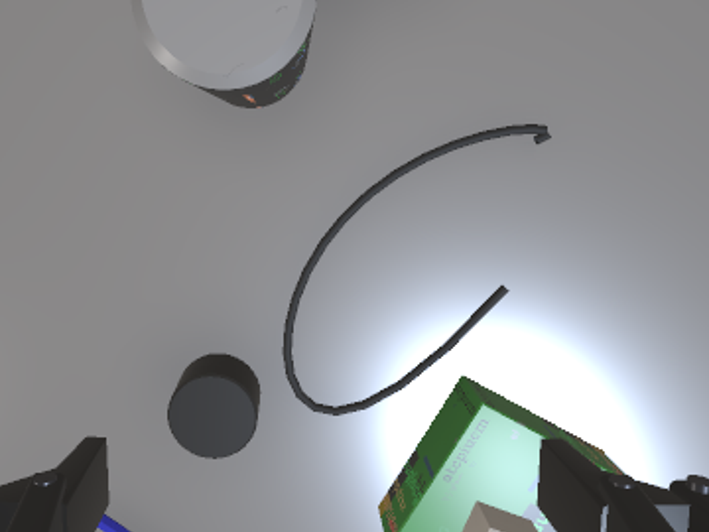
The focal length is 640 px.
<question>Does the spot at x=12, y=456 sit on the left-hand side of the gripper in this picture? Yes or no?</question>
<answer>yes</answer>
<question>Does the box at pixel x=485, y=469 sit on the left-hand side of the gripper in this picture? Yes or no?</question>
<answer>no</answer>
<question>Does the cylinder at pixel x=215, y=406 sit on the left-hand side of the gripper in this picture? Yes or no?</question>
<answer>yes</answer>
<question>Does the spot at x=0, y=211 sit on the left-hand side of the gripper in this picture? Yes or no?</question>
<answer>yes</answer>
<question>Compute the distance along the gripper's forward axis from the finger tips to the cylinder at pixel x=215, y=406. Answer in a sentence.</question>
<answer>Only counting the approach direction, the cylinder at pixel x=215, y=406 is forward of the fingertip plane by 148mm.</answer>
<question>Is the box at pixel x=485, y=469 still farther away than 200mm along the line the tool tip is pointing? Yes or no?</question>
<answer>no</answer>
